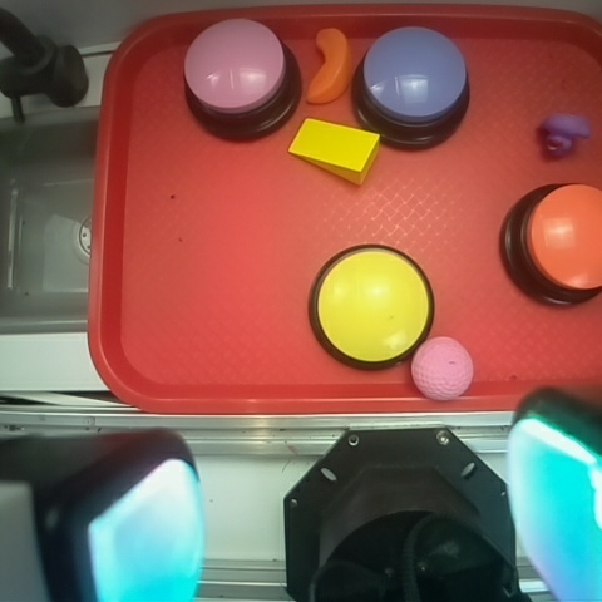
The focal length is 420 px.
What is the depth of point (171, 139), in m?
0.304
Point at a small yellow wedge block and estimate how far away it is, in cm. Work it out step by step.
Position in the image: (336, 147)
Endpoints: (323, 170), (344, 125)
Size in pixels = sqrt((344 - 323)**2 + (170 - 125)**2) = 50 px
True size ~ 3.3 cm
Depth = focal length * true size / size in pixels = 420 * 3.3 / 50 = 27.7 cm
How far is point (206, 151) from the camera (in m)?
0.303
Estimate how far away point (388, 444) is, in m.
0.278
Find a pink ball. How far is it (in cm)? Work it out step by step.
Position in the image: (442, 369)
Endpoints: (420, 347), (464, 391)
Size in pixels = sqrt((464 - 420)**2 + (391 - 347)**2) = 62 px
True size ~ 4.1 cm
Depth = focal length * true size / size in pixels = 420 * 4.1 / 62 = 27.8 cm
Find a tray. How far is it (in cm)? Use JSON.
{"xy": [231, 337], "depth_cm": 29.5}
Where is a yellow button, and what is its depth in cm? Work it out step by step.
Position in the image: (371, 305)
Endpoints: (310, 307), (433, 307)
Size in pixels = 433 - 310 = 123 px
True size ~ 8.1 cm
Depth = focal length * true size / size in pixels = 420 * 8.1 / 123 = 27.7 cm
